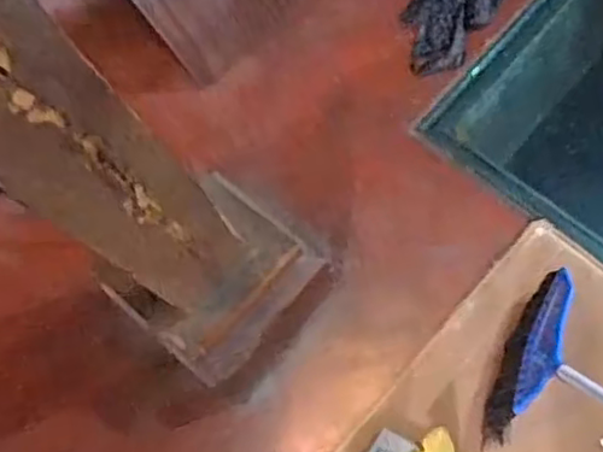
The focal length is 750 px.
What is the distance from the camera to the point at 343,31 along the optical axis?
1.638 metres

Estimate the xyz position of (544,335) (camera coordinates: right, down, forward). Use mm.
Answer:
(391, 177, 1167)

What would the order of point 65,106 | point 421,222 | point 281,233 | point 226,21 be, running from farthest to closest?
1. point 226,21
2. point 421,222
3. point 281,233
4. point 65,106

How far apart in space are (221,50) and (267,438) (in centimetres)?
78.8

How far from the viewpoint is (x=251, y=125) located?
1630mm

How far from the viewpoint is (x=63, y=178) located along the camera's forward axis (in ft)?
2.842

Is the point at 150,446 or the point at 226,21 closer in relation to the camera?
the point at 150,446

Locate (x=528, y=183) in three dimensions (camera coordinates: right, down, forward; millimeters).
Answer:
(462, -88, 1489)

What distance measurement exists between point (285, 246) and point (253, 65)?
1.689 feet

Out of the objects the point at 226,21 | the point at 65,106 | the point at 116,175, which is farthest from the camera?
the point at 226,21

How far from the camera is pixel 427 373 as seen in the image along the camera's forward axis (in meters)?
1.327

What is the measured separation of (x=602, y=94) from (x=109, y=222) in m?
1.125

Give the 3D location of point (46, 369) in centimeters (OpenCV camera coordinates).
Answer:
(-47.5, 27.5, 153.5)

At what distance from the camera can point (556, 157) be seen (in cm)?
150.0

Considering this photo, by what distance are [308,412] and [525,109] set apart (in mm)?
777

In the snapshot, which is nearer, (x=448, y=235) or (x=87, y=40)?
(x=448, y=235)

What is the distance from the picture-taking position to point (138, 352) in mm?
1494

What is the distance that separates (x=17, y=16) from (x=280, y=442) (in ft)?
2.977

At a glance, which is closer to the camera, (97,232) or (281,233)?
(97,232)

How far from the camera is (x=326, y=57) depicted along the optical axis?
163.1 centimetres

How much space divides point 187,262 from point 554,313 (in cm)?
57.7

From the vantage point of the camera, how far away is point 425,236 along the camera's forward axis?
141.8 cm

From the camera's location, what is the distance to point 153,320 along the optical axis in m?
1.299
